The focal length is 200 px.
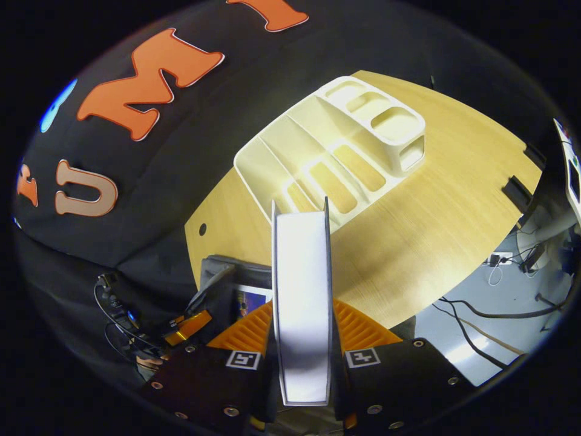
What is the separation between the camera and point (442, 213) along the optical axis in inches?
11.46

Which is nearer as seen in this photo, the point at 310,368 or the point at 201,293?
the point at 310,368

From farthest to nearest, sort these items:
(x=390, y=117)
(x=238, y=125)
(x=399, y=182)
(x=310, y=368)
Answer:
(x=238, y=125)
(x=399, y=182)
(x=390, y=117)
(x=310, y=368)

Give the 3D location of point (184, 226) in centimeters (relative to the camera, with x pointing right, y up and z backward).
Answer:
(-45.8, -3.7, -75.4)

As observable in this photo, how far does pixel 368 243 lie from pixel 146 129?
650 millimetres

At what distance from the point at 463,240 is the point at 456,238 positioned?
0.056 feet

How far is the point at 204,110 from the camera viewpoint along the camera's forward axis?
0.430 meters

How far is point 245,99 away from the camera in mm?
465

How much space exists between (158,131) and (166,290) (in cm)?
90.6

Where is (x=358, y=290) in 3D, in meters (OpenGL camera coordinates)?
(0.135, -0.165, -0.346)

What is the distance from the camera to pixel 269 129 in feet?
1.185

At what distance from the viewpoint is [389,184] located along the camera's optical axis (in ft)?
1.211

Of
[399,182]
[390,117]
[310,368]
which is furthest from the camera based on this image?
[399,182]

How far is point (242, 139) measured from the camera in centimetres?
60.9

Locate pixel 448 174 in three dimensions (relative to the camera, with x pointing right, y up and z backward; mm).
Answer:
(328, 106, -295)

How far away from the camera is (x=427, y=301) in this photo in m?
0.262

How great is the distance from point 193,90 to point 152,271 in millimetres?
865

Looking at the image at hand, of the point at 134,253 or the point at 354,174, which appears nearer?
the point at 354,174

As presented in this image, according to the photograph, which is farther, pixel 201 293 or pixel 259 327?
pixel 201 293

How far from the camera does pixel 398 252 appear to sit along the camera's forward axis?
1.070ft

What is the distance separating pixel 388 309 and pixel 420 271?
103 millimetres

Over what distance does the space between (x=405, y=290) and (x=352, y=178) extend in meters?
0.298

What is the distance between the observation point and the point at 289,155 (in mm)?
442
